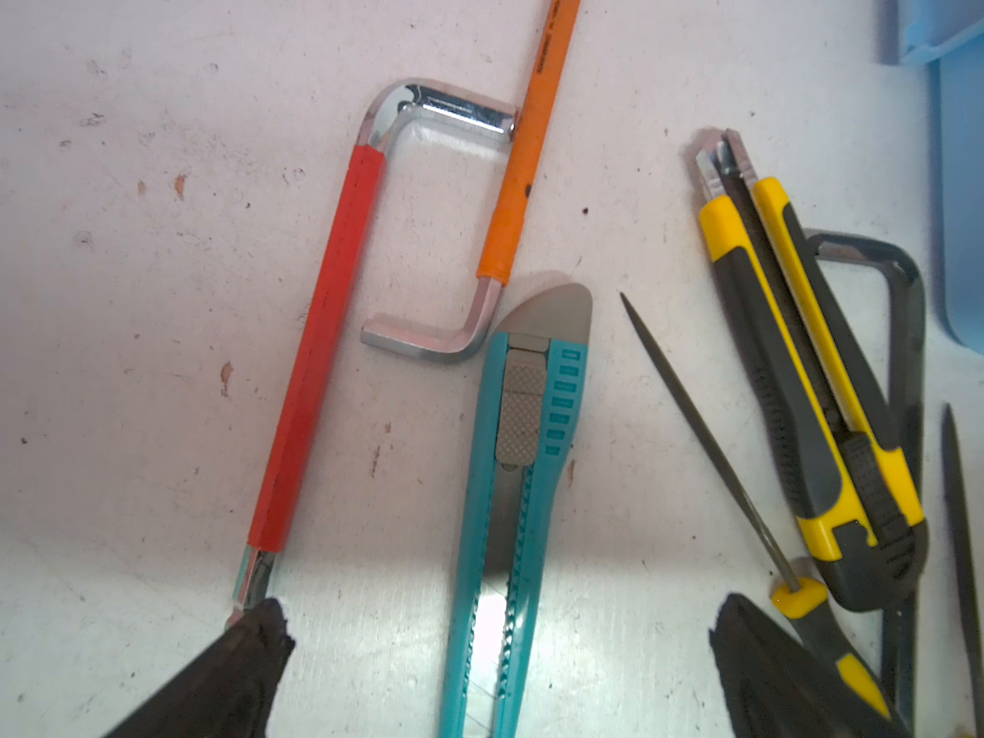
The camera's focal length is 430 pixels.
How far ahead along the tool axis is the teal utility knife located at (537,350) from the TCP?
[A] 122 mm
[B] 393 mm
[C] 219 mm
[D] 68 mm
D
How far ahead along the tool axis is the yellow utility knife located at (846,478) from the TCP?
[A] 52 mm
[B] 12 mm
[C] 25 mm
A
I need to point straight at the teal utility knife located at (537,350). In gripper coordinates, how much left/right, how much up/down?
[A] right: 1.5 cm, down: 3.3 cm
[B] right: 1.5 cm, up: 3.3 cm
B
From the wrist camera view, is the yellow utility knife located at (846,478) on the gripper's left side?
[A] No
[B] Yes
A
